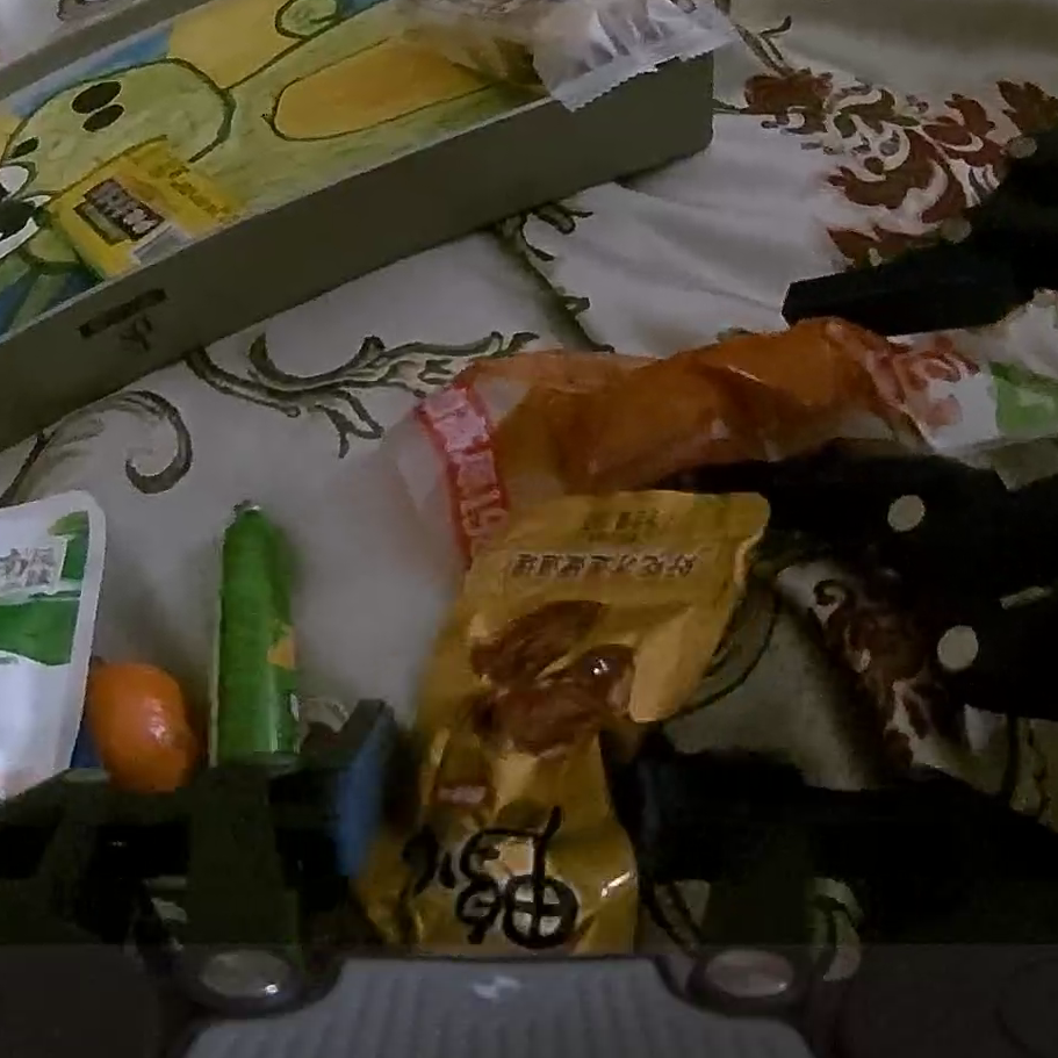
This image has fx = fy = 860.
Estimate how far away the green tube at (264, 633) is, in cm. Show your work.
True span: about 1.5 cm
Endpoints: (218, 633), (293, 633)
Apparent span = 293 - 218 = 75 px
Depth = focal length * true span / apparent span = 860 * 1.5 / 75 = 17.2 cm
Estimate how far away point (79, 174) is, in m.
0.31
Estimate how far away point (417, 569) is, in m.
0.19
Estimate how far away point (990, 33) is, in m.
0.26
